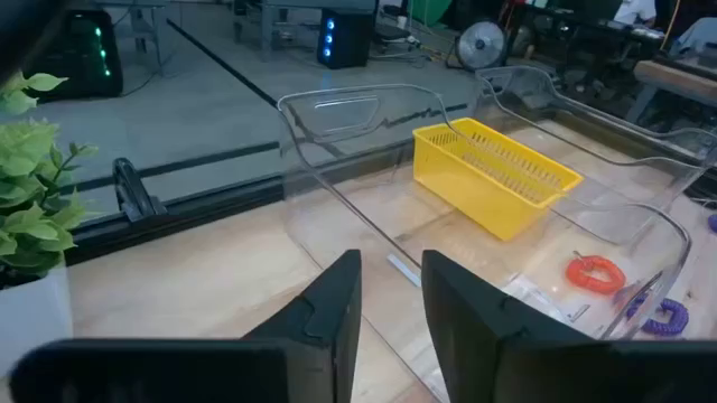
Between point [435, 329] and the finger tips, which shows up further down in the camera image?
point [435, 329]
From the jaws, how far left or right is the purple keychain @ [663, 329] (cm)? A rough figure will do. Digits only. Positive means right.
24
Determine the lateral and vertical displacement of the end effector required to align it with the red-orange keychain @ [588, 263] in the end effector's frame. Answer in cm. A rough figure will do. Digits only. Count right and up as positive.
21, -12
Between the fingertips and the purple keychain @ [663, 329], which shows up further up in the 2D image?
the fingertips
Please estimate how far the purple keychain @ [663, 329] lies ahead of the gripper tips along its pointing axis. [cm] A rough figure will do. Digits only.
14
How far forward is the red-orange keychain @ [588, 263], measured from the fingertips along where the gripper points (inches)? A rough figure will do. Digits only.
8
